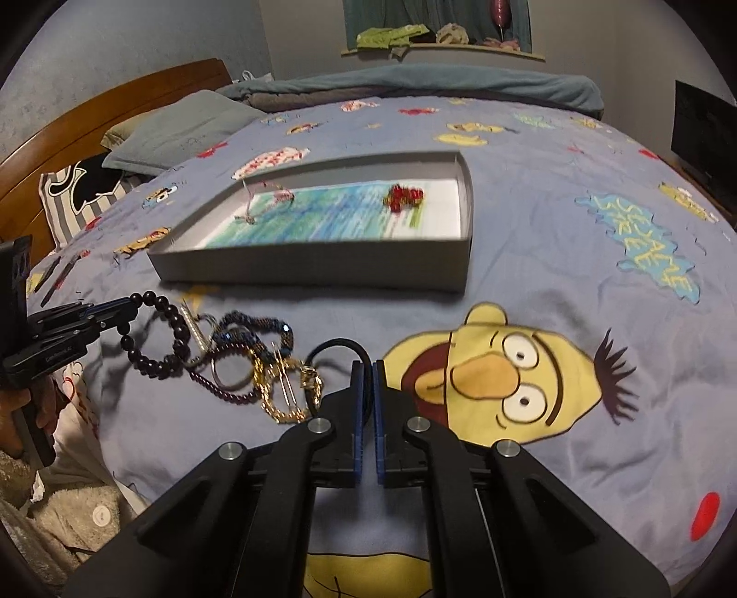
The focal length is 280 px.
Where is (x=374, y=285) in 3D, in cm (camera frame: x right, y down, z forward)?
(0.6, -1.0, 17.4)

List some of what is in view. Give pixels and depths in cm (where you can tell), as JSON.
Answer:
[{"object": "pink string bracelet", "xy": [272, 193]}, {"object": "gold chain", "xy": [276, 391]}, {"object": "blue cartoon-print bedspread", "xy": [575, 257], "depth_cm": 17.4}, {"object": "wooden headboard", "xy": [110, 101]}, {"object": "purple bead strand", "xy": [221, 391]}, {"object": "grey tray", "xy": [322, 267], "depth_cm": 17.2}]

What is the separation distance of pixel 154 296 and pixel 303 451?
8.69 inches

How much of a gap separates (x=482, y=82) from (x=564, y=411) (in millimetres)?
1237

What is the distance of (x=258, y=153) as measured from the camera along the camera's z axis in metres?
0.576

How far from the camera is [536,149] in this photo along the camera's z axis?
1.184 feet

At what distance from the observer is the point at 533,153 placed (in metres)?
0.345

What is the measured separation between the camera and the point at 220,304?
0.211 meters

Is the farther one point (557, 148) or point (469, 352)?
point (557, 148)

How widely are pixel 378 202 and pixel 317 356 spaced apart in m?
0.172

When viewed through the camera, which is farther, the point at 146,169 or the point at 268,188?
the point at 146,169

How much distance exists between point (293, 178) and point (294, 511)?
36.0 cm

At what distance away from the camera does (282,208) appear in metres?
0.308

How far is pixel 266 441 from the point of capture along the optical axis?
0.136 m

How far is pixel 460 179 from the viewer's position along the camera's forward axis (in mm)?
246

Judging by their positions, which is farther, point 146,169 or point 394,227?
point 146,169

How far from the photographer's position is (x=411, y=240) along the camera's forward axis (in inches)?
5.58

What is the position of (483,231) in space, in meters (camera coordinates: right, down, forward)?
(0.094, -0.056, 0.204)
